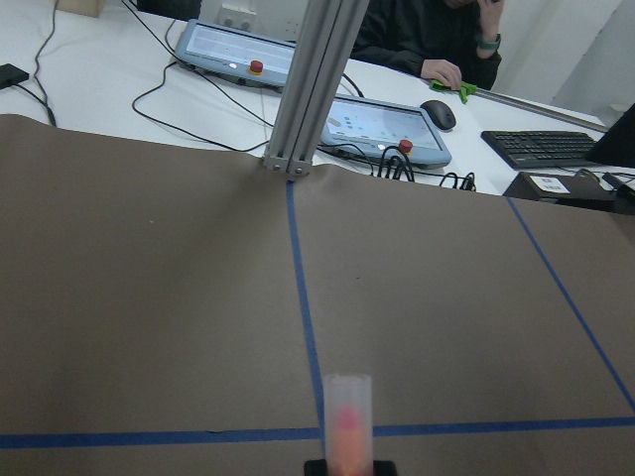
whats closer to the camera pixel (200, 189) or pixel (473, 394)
pixel (473, 394)
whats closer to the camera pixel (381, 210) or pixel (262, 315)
pixel (262, 315)
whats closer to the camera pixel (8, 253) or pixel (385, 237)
pixel (8, 253)
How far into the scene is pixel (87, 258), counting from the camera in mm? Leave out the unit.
470
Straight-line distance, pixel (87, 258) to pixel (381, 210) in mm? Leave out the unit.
388
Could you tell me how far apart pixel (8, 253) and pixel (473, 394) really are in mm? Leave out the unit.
494
